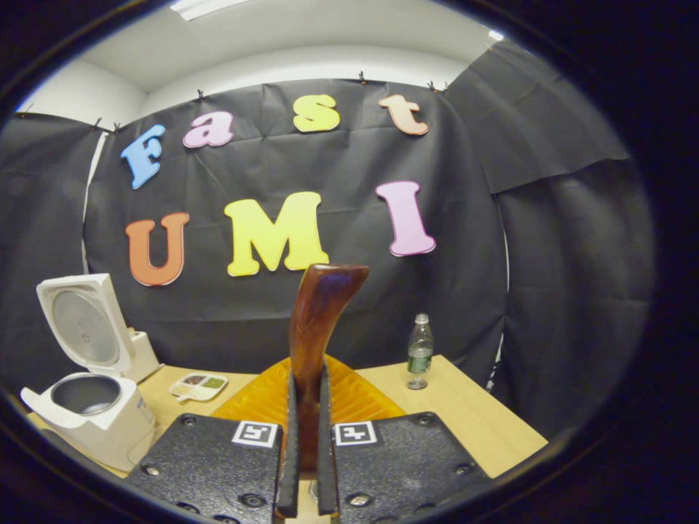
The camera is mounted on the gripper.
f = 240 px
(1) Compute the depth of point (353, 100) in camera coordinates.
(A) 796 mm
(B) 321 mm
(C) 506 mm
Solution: A
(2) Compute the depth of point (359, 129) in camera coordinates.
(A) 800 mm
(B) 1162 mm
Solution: A
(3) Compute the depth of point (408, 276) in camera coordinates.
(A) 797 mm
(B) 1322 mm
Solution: A
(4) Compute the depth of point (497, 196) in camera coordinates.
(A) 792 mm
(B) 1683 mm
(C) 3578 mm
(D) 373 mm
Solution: A
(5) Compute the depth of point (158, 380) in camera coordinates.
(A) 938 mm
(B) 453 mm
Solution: B
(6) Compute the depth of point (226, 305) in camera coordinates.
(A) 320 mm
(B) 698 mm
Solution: B
